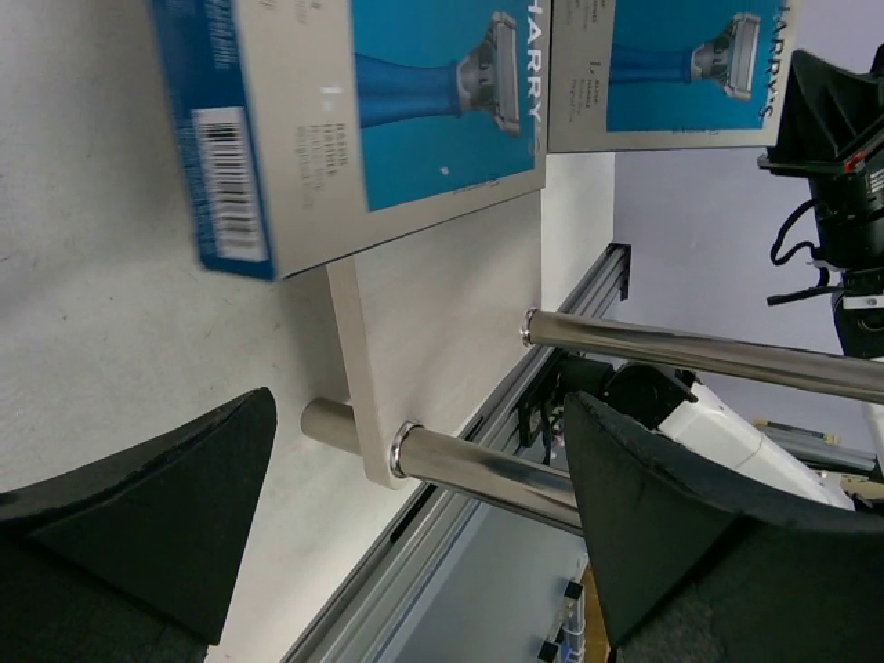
### Before grasping the box seen at (341, 127), should you move the gripper right? True or false?
false

### How far in front of the end effector tip, along its axis, is the box seen at (341, 127) in cm?
It's 7.0 cm.

